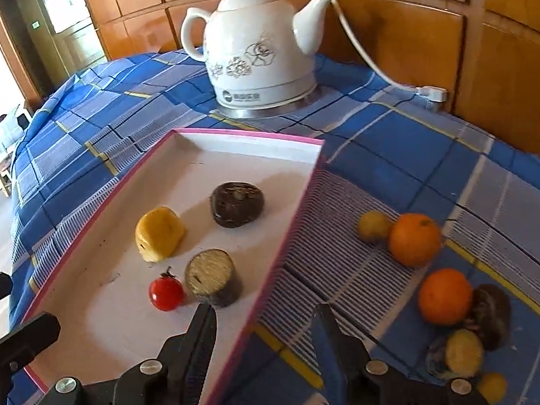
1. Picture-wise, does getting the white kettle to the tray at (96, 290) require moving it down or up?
Down.
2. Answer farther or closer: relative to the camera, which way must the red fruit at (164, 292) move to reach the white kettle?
Farther.
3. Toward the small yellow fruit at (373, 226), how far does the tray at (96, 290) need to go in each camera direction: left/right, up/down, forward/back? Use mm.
Right by 235 millimeters, then up by 58 millimeters, then back by 21 millimeters.
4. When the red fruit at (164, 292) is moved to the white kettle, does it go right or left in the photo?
Right.
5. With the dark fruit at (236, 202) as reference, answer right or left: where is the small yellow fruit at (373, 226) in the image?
Right.
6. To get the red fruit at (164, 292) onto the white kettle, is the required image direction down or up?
Up.
